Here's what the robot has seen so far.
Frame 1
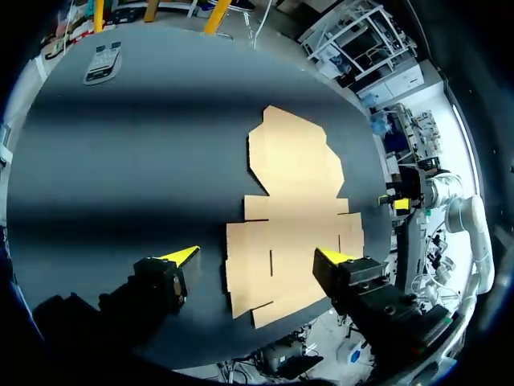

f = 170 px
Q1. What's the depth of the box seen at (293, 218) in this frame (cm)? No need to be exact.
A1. 29 centimetres

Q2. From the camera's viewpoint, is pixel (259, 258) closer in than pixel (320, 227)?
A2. yep

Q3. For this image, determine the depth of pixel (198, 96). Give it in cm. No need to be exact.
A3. 24 centimetres

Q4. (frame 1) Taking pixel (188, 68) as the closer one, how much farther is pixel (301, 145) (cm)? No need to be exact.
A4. 10 centimetres

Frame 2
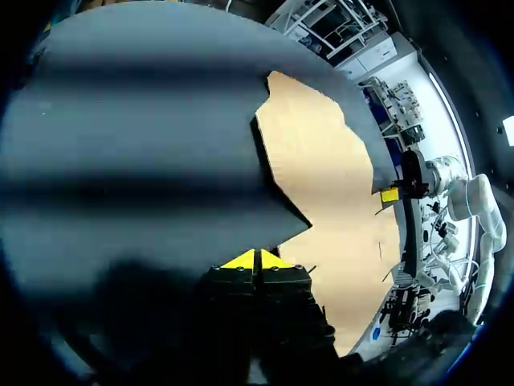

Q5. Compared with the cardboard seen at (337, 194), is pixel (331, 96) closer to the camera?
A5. nope

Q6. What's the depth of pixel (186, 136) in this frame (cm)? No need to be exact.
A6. 10 centimetres

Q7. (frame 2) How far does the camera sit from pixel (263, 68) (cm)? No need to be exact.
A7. 18 centimetres

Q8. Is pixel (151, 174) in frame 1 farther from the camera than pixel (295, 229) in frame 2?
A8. yep

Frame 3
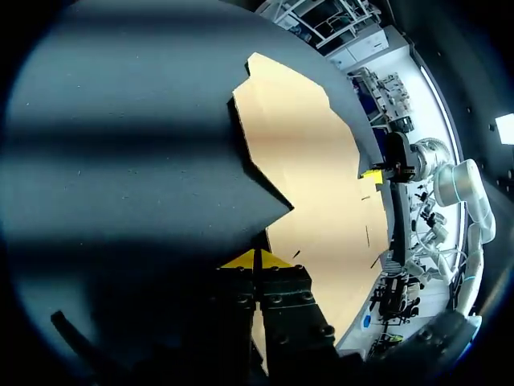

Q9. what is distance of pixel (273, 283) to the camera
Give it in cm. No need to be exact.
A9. 7 centimetres

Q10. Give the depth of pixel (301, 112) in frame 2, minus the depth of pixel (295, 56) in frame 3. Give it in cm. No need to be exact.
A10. -7 centimetres

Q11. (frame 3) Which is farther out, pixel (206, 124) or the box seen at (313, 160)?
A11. the box seen at (313, 160)

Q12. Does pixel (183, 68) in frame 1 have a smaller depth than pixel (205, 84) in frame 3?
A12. nope

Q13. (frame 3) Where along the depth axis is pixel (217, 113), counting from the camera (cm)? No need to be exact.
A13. 12 centimetres

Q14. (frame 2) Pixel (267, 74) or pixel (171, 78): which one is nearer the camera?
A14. pixel (171, 78)

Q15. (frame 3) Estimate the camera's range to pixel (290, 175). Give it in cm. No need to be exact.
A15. 15 centimetres

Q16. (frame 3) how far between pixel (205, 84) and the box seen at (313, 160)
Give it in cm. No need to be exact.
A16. 13 centimetres

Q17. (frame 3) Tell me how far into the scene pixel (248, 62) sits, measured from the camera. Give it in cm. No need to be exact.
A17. 15 centimetres

